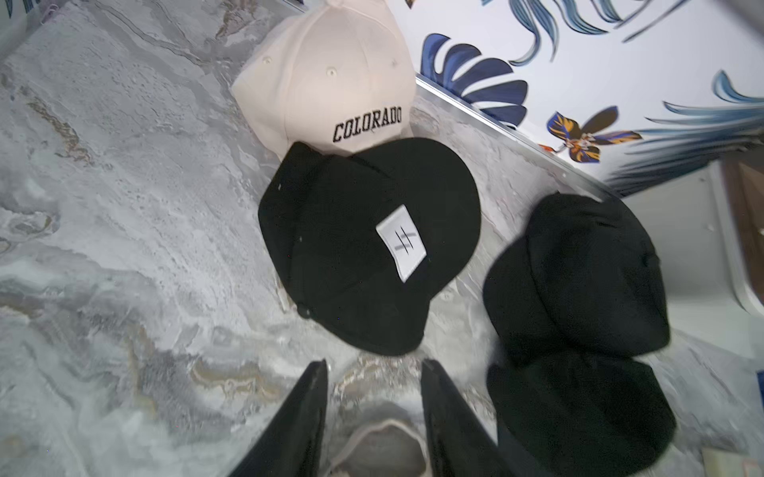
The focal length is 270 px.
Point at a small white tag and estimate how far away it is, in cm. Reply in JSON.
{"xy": [396, 229], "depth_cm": 23.1}
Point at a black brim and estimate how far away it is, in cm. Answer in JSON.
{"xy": [531, 336], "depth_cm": 32.1}
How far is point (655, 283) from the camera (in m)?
0.31
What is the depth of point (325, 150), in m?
0.27
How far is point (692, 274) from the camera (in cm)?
32.5
